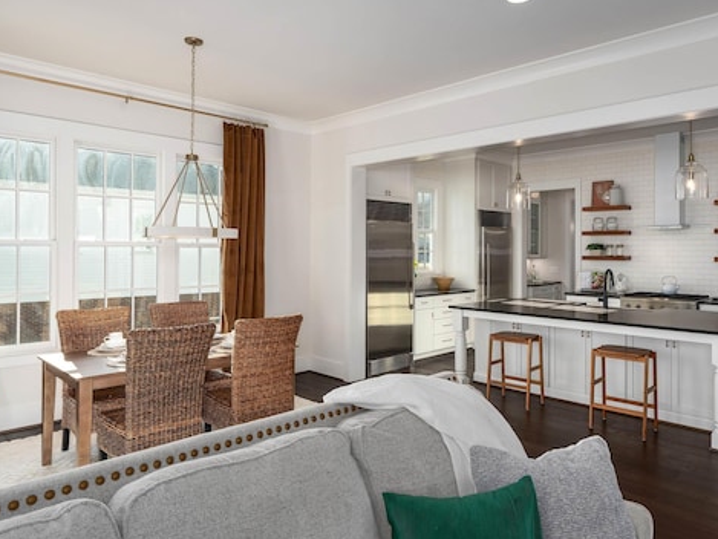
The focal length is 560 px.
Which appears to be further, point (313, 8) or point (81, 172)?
point (81, 172)

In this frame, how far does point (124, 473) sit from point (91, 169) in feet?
13.9

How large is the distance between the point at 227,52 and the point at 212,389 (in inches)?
95.5

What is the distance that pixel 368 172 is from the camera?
20.4 ft

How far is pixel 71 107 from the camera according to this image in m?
4.80

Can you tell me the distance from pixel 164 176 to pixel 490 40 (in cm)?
319

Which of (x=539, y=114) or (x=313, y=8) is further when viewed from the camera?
(x=539, y=114)

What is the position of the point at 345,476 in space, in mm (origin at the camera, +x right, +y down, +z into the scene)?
(-31, 489, 1310)

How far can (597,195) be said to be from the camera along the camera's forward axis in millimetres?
7088

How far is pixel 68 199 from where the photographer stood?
4782mm

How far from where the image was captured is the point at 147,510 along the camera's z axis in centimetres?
106

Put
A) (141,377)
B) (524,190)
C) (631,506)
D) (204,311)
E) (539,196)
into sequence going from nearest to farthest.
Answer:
1. (631,506)
2. (141,377)
3. (204,311)
4. (524,190)
5. (539,196)

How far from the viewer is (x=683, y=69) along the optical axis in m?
3.53

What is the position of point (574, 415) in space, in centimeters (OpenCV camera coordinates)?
(181, 122, 453)

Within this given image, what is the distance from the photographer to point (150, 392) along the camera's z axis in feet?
9.90

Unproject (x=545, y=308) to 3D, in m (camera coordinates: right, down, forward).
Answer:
(1.75, 0.37, 5.11)

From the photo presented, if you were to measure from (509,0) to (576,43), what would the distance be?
86cm

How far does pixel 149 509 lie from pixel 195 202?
4791 mm

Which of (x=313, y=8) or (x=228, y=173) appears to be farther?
(x=228, y=173)

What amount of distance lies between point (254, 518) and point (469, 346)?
679cm

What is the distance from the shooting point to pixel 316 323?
6353 mm

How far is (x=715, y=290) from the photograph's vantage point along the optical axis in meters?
6.10

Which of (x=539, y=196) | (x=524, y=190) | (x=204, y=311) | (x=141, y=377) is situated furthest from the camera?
(x=539, y=196)
